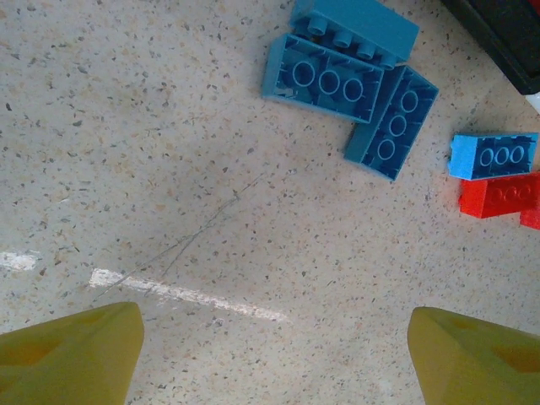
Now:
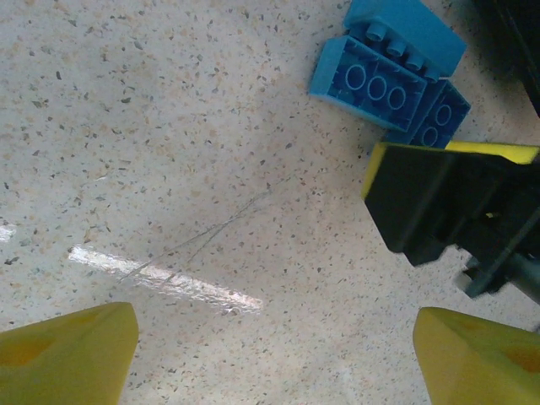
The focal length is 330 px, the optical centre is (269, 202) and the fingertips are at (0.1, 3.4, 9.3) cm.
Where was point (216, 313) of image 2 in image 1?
[199, 325]
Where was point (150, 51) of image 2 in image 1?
[95, 74]
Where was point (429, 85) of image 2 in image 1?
[387, 73]
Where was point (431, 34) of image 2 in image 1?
[376, 21]
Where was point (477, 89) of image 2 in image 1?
[451, 71]
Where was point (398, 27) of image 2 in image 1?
[339, 18]
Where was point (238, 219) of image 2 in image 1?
[208, 229]
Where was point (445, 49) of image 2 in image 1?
[394, 34]
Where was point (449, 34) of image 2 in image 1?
[397, 19]
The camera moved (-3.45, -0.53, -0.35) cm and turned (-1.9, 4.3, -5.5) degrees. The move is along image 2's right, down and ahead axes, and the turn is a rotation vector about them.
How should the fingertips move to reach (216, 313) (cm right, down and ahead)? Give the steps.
Match in image 1: (199, 325)
Lens distortion: small
With the camera's turn undone = (199, 325) rotated by (1.9, -4.3, 5.5) degrees = (162, 307)
Parallax in x = 162 − 216 = -54 px
Pixels from centre = 162 − 269 = -107 px
Depth = (focal length × move right − pixels from centre × move ahead) / parallax = (330 × (-3.45) − (-107) × (-0.35)) / (-54) = (-1138.5 − 37.45) / (-54) = -1175.95 / (-54) = 21.8 cm
Right of the camera = (x − centre x) × depth / focal length = (216 − 269) × 21.8 / 330 = -3.5 cm
Down from the camera = (y − centre y) × depth / focal length = (313 − 202) × 21.8 / 330 = 7.3 cm
From the fingertips = (right, down, depth) − fingertips = (-3.5, 7.3, 21.8) − (0.1, 3.4, 9.3) = (-3.6, 3.9, 12.5) cm
Would closing now pinch that exact spot? no
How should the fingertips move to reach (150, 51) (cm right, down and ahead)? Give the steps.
Match in image 1: (95, 74)
Lens distortion: small
With the camera's turn undone = (95, 74) rotated by (1.9, -4.3, 5.5) degrees = (74, 37)
Parallax in x = 74 − 150 = -76 px
Pixels from centre = 74 − 269 = -195 px
Depth = (focal length × move right − pixels from centre × move ahead) / parallax = (330 × (-3.45) − (-195) × (-0.35)) / (-76) = (-1138.5 − 68.25) / (-76) = -1206.75 / (-76) = 15.9 cm
Right of the camera = (x − centre x) × depth / focal length = (150 − 269) × 15.9 / 330 = -5.7 cm
Down from the camera = (y − centre y) × depth / focal length = (51 − 202) × 15.9 / 330 = -7.3 cm
From the fingertips = (right, down, depth) − fingertips = (-5.7, -7.3, 15.9) − (0.1, 3.4, 9.3) = (-5.8, -10.7, 6.6) cm
Would closing now pinch that exact spot? no
